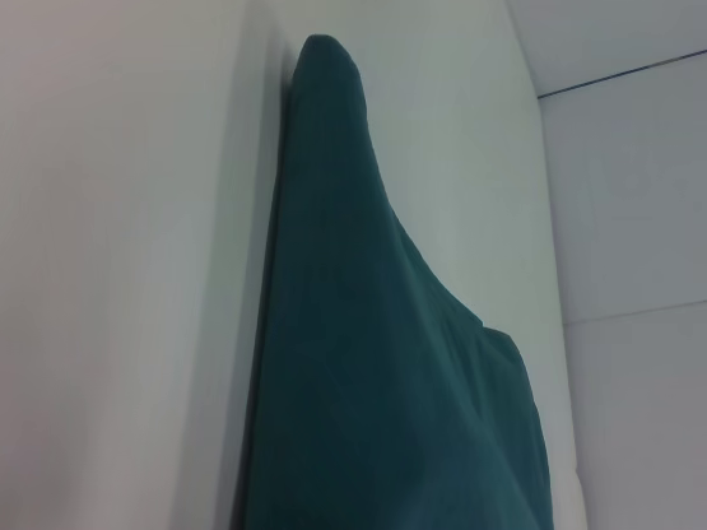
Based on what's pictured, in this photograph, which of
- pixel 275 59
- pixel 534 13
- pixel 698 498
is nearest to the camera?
pixel 275 59

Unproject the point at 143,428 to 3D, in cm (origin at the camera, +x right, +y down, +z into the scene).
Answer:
(-5.5, 4.3, 20.4)

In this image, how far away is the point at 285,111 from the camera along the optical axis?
326mm

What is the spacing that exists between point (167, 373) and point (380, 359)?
7.0cm

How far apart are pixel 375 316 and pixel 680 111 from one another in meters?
0.942

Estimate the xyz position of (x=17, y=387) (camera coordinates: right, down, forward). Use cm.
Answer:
(-7.2, 2.7, 16.9)

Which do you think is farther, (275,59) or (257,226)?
(275,59)

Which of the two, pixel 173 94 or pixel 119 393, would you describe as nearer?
pixel 119 393

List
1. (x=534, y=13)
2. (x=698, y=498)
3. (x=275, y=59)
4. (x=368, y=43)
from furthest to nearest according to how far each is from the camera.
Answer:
(x=534, y=13) > (x=698, y=498) > (x=368, y=43) > (x=275, y=59)

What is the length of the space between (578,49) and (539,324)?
0.473 m

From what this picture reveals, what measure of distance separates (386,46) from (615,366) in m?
0.599

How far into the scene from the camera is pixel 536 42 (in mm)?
1094

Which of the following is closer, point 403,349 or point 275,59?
point 403,349

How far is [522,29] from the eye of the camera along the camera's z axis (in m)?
1.075

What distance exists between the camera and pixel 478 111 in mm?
721

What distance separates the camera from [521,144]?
0.945 meters

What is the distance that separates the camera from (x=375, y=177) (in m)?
0.292

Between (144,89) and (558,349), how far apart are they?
2.528ft

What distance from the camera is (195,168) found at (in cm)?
25.2

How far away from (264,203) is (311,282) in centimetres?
4.2

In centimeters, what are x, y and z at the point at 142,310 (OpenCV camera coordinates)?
(-5.8, 1.2, 21.3)

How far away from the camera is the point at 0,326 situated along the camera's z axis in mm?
168

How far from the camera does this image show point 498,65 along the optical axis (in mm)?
888
